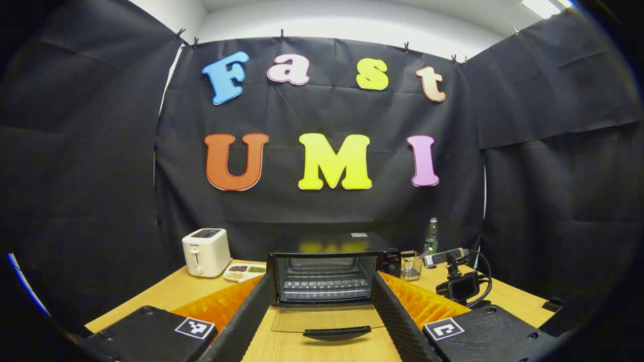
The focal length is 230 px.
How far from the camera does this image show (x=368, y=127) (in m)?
1.01

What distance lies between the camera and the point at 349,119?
3.294ft

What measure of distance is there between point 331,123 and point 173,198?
0.84m

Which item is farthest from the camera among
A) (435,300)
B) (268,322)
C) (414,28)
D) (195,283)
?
(414,28)

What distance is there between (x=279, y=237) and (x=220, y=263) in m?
0.31

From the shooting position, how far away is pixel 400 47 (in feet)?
3.48

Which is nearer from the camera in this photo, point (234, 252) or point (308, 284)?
point (308, 284)

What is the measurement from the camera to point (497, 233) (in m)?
0.84

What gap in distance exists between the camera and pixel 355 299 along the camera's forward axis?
1.565 ft

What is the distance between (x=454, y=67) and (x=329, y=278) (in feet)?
4.88

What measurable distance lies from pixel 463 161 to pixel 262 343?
46.75 inches

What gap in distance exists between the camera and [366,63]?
104.4 centimetres

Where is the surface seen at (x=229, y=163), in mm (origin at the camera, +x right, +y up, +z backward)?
(-402, 85, -899)

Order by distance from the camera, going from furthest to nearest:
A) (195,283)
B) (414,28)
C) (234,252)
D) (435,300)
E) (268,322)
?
1. (414,28)
2. (234,252)
3. (195,283)
4. (268,322)
5. (435,300)

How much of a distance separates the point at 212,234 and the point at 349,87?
0.97 m

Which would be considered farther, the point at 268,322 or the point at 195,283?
the point at 195,283

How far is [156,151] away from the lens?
2.635 ft

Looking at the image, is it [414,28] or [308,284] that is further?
[414,28]

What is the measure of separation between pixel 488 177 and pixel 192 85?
165.8 centimetres

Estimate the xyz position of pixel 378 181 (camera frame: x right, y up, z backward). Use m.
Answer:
(0.252, 0.000, -0.964)

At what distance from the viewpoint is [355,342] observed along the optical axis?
1.080 feet

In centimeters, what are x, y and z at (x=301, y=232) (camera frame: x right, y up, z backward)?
(-8.6, -24.5, -90.6)

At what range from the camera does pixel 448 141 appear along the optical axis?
99.9 cm
